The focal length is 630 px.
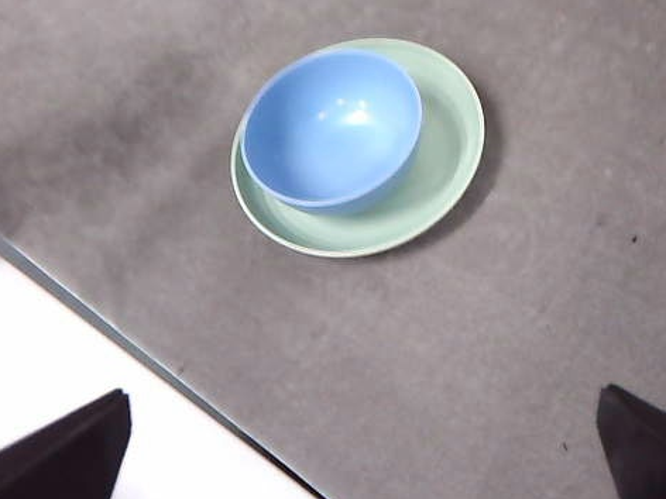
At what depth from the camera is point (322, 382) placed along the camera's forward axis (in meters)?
0.434

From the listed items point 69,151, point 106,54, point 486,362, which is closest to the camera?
point 486,362

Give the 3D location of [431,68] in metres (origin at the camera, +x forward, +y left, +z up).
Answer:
(0.507, -0.078, 0.145)

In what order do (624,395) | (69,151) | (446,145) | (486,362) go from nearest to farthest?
(624,395)
(486,362)
(446,145)
(69,151)

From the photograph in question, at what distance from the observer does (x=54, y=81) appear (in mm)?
641

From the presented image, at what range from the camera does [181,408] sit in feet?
1.479

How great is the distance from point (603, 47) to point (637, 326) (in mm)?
232

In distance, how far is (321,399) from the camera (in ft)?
1.405

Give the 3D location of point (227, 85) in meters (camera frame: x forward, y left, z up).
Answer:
(0.582, 0.095, 0.148)

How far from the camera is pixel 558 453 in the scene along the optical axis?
14.80 inches

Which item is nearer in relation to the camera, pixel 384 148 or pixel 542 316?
pixel 542 316

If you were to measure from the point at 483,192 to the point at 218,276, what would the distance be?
0.211 m

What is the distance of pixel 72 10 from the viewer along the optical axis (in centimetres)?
68.2

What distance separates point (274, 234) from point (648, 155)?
0.904 feet

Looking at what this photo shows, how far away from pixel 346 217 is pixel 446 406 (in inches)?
6.16

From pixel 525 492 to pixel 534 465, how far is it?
0.016m

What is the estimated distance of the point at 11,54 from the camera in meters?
0.675

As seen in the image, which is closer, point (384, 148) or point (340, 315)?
point (340, 315)

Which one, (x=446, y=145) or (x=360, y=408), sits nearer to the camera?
(x=360, y=408)

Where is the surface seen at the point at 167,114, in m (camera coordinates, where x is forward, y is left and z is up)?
(0.583, 0.149, 0.121)

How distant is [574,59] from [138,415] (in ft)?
1.394

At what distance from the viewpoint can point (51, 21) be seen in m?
0.683

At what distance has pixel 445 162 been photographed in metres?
0.477
